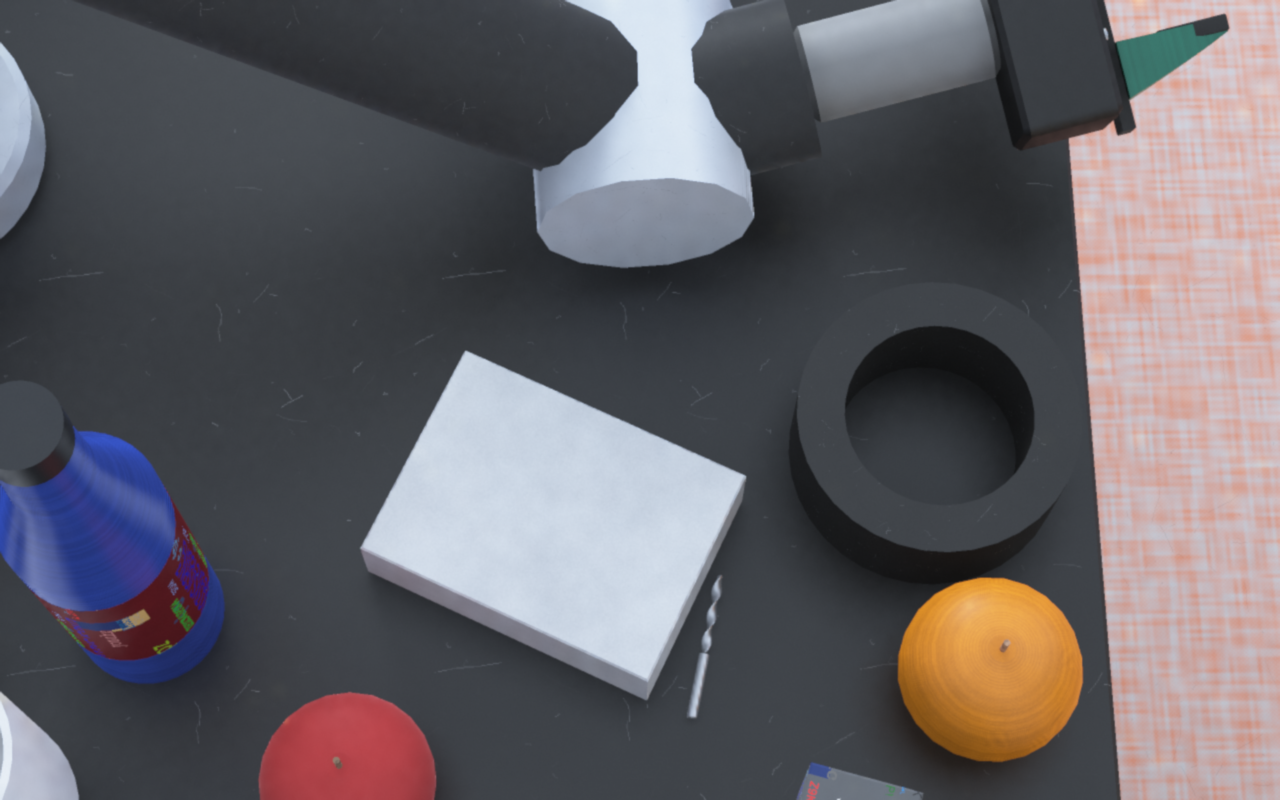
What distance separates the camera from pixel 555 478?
0.948 meters

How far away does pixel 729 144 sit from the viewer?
94.6 centimetres

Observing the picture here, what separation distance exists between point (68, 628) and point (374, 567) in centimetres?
13.0

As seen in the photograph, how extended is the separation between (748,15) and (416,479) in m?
0.229

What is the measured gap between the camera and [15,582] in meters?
0.967

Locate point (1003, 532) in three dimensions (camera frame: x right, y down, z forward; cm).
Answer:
(14.3, 5.2, 92.9)

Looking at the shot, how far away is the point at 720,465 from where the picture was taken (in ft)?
3.121

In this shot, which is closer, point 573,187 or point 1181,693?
point 573,187

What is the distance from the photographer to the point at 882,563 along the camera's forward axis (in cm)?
95.7

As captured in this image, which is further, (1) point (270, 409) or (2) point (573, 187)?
(1) point (270, 409)

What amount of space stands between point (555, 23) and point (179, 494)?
0.252 meters

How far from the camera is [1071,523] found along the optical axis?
981 millimetres

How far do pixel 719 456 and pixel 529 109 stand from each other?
0.173m

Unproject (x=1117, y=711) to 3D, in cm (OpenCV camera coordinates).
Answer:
(34.1, 22.3, 169.3)

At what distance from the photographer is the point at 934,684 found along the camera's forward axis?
2.955 feet

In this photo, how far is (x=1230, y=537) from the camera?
173.7 centimetres

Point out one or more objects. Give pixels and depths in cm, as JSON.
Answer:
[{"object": "bottle", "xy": [102, 542], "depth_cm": 80.8}, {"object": "box", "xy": [554, 524], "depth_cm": 94.2}]

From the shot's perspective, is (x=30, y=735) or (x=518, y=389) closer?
(x=30, y=735)
